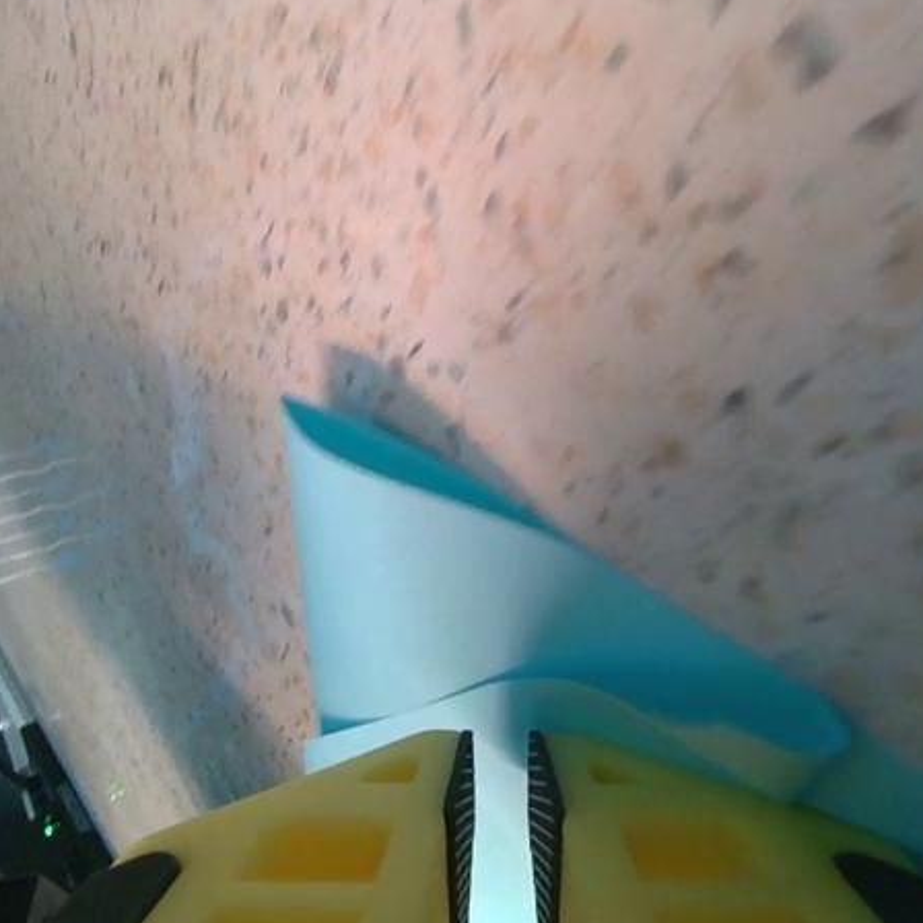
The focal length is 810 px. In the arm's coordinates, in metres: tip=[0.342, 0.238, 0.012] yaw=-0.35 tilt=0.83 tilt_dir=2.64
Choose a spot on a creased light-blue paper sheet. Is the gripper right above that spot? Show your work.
Creased light-blue paper sheet: at (454, 614)
Going straight down, the gripper lands at: (524, 755)
Error right in the picture ~ -0.011 m
Error up in the picture ~ 0.014 m
Picture right, in the arm's axes = (cos(yaw), sin(yaw)) = (cos(-0.35), sin(-0.35)) = (0.939, -0.343)
Picture up, in the arm's axes = (-sin(yaw), cos(yaw)) = (0.343, 0.939)
Move = error right * picture right + error up * picture up = -0.011 * (0.939, -0.343) + 0.014 * (0.343, 0.939) = (-0.006, 0.017) m
Target = tip + move = (0.342, 0.238) + (-0.006, 0.017) = (0.336, 0.255) m
Length of the move = sqrt((-0.006)**2 + 0.017**2) = 0.018 m
Lined up (within 0.02 m)? 0.018 < 0.02, so yes
